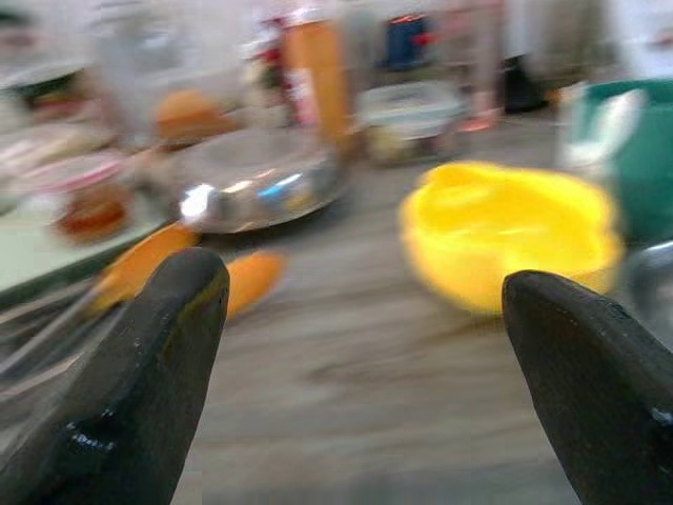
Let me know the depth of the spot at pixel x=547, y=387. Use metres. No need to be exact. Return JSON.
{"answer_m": 0.08}
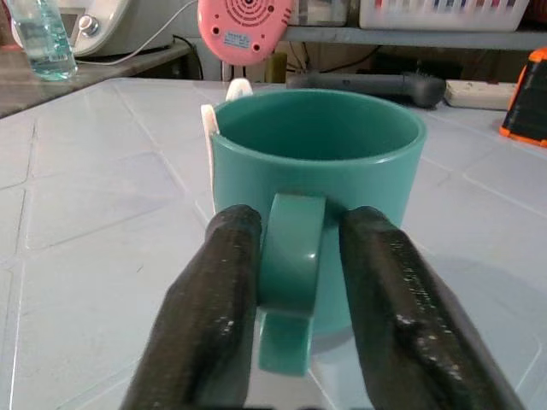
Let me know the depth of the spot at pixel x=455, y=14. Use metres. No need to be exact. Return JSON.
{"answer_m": 0.46}
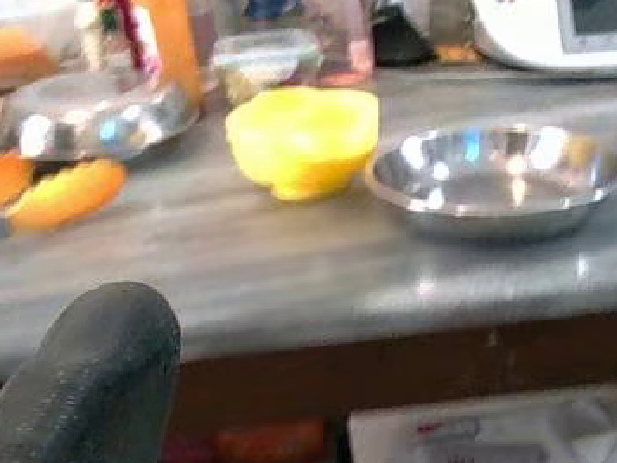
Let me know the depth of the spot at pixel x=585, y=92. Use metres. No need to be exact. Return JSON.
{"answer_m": 0.69}
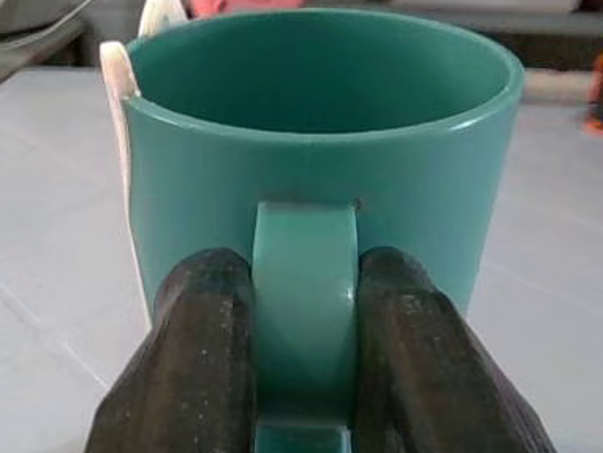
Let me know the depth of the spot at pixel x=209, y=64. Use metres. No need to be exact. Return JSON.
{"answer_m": 0.16}
